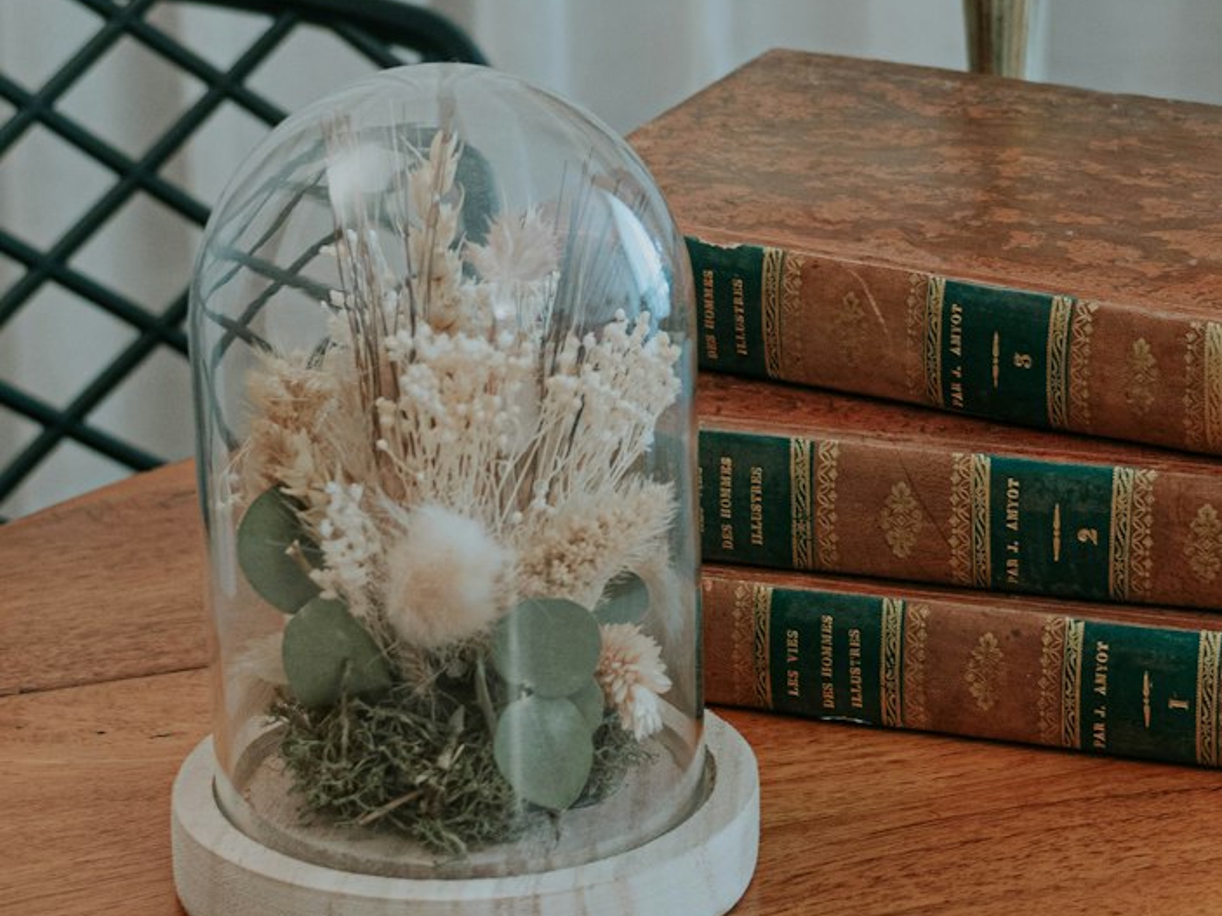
Looking at this photo, what's the depth of the stack of book near x=1113, y=421?
A) 2.576 m
B) 1.190 m
C) 0.550 m
D) 5.575 m
=> B) 1.190 m
Camera-to-round wooden base near x=471, y=908 range?
A) 2.105 m
B) 1.062 m
C) 0.536 m
D) 4.171 m
=> B) 1.062 m
Please work out how wide the glass cloche dome near x=451, y=484 is.
A) 0.133 m
B) 0.064 m
C) 0.031 m
D) 0.015 m
=> A) 0.133 m
How long is the glass cloche dome near x=451, y=484 physically?
A) 0.218 m
B) 0.086 m
C) 0.136 m
D) 0.348 m
=> A) 0.218 m
Give me the depth of the leather bound book near x=1071, y=251.
A) 1.759 m
B) 0.857 m
C) 2.520 m
D) 1.227 m
=> D) 1.227 m
